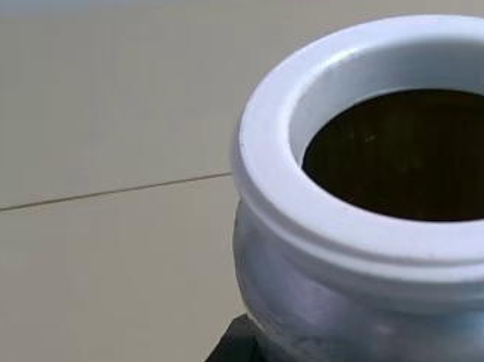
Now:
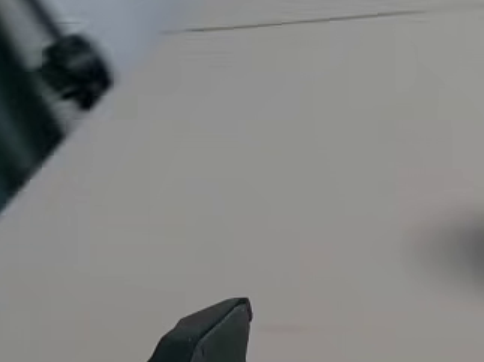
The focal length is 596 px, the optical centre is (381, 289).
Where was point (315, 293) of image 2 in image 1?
out of view
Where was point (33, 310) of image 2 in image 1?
out of view
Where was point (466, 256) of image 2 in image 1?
out of view
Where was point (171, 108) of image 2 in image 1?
out of view
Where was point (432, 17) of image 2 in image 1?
[95, 170]
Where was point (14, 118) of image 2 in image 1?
out of view
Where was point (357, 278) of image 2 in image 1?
out of view
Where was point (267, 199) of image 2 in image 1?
out of view
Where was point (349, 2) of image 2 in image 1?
out of view
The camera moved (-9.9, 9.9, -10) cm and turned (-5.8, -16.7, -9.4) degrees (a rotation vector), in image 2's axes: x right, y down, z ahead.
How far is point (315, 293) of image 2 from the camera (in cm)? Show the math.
Match in image 1: out of view, so can't triangulate
Depth by eye ≈ 29.6 cm
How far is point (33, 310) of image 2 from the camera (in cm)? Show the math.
Match in image 1: out of view, so can't triangulate
Depth by eye ≈ 30.6 cm
